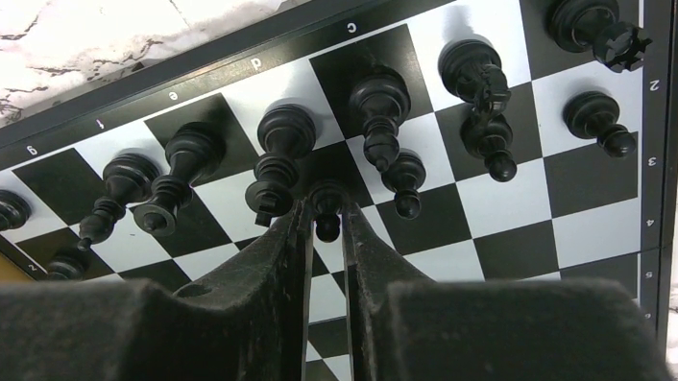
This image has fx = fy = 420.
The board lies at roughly 165 millimetres from the camera.
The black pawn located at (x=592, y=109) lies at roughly 130 millimetres from the camera.
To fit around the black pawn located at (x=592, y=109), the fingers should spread 12 millimetres.
